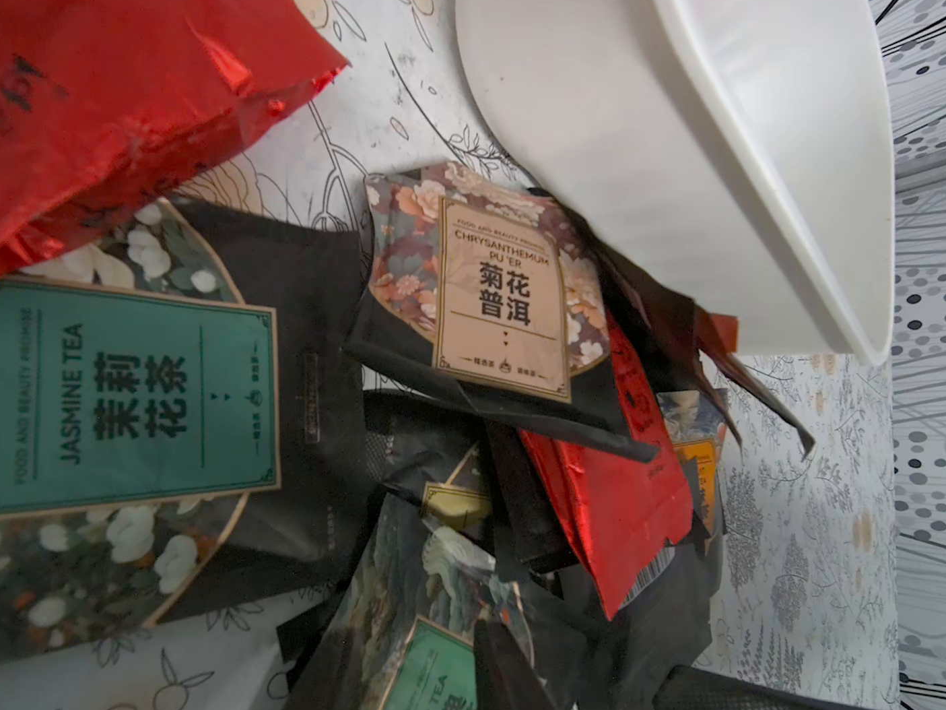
Suppose something hits the teal sachet located at <121, 399> on the side next to the floral sachet located at <501, 294>. Does the teal sachet located at <121, 399> move left or right in the image?
Left
Imagine looking back at the camera from the far side of the scene. Would the teal sachet located at <121, 399> be on your left or right compared to the floral sachet located at <501, 294>?
Right
